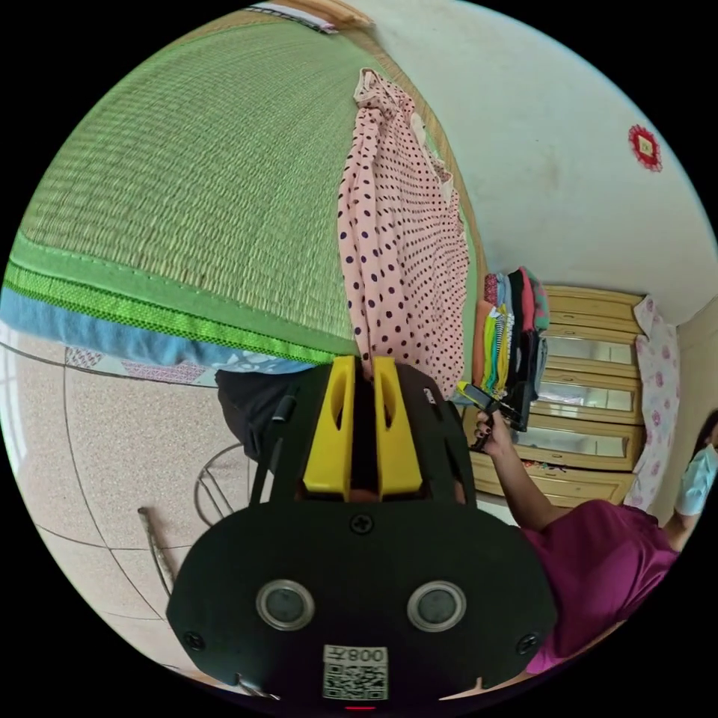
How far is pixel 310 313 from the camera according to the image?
0.175 m

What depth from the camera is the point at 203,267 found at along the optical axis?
100 mm

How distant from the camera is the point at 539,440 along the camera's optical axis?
54.19 inches

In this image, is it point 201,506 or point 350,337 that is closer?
point 350,337

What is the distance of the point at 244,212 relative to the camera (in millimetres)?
113

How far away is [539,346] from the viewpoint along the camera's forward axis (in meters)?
1.065

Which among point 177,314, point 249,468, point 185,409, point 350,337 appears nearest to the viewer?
point 177,314

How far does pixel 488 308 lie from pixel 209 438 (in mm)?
1309

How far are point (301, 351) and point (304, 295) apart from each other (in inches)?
1.87

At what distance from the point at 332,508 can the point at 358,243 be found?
21.4 centimetres

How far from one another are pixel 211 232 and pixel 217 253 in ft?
0.049

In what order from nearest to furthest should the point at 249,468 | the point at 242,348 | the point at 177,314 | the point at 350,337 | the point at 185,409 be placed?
1. the point at 177,314
2. the point at 242,348
3. the point at 350,337
4. the point at 185,409
5. the point at 249,468

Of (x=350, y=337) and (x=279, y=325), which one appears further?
(x=350, y=337)

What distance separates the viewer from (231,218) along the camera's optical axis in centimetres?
10.6

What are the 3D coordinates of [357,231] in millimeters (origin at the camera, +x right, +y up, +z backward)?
(-5, 135, -186)

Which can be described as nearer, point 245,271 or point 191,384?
point 245,271

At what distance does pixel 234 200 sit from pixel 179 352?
11.6 cm

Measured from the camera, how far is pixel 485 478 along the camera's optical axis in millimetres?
1553

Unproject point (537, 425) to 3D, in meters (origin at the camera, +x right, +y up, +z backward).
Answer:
(1.525, -0.510, -1.423)

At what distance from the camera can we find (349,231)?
0.615ft

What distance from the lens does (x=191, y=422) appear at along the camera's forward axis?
0.565 m

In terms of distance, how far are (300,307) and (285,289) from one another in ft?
0.066

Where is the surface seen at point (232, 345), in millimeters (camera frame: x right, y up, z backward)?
(-89, 15, -127)
